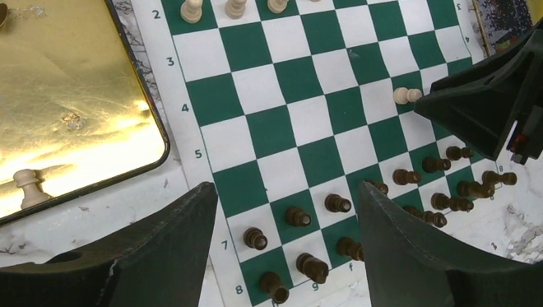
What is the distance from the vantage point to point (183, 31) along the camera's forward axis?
0.924 ft

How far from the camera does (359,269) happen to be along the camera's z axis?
0.318 m

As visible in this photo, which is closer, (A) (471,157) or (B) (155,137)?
(B) (155,137)

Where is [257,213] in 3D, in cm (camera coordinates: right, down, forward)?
(-1.0, 4.8, 29.2)

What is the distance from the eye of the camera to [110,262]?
0.239 feet

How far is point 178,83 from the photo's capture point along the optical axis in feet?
0.915

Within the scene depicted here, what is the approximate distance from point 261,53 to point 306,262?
0.579 ft

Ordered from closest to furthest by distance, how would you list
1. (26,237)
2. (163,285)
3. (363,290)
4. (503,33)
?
(163,285) < (26,237) < (363,290) < (503,33)

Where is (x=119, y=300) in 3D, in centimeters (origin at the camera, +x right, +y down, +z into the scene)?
(-2.9, 2.8, 7.2)

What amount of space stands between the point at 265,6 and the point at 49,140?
0.191m

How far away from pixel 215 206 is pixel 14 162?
0.173 metres

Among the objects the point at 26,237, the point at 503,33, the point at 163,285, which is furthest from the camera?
the point at 503,33

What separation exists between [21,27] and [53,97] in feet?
0.164

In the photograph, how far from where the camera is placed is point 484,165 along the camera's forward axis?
368 millimetres

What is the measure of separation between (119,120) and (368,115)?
209 mm

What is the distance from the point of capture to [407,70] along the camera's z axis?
341 mm

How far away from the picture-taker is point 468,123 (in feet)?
0.881

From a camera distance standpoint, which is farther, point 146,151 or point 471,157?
point 471,157

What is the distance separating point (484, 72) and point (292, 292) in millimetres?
237

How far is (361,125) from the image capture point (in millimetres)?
325

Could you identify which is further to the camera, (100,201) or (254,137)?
(254,137)

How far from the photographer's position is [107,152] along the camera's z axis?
26.1 centimetres

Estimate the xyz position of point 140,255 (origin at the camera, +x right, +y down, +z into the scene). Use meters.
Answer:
(-0.028, 0.022, 0.081)
